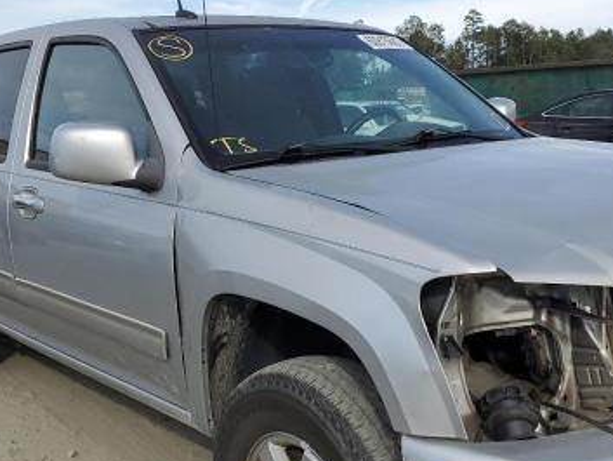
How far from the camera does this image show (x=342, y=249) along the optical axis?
2.33 meters

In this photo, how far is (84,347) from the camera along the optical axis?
11.7ft

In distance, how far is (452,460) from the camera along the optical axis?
2.01 metres

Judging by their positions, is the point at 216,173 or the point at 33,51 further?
the point at 33,51

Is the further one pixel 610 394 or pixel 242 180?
pixel 242 180

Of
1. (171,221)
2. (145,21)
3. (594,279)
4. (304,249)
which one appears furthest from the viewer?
(145,21)

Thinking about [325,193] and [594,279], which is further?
[325,193]

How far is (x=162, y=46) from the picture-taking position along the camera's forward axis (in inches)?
132

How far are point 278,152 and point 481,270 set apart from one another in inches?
46.4

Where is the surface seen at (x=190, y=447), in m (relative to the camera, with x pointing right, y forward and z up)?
(-0.52, 4.03, -0.97)

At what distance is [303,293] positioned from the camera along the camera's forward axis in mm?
2386

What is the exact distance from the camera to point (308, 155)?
10.0 feet

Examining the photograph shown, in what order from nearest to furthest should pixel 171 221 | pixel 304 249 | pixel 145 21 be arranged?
pixel 304 249
pixel 171 221
pixel 145 21

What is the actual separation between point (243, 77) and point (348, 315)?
4.54 feet

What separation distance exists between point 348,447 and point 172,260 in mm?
975

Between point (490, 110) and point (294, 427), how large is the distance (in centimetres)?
206

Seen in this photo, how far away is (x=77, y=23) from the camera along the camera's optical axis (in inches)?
150

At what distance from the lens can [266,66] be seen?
11.4 ft

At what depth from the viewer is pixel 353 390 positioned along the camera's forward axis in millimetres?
2292

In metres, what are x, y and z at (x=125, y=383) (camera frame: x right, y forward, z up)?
(-0.68, 3.39, -0.57)

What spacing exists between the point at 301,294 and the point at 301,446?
0.41 meters

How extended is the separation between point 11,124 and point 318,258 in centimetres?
220

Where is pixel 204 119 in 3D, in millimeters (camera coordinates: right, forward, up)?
(-345, 3104, 373)
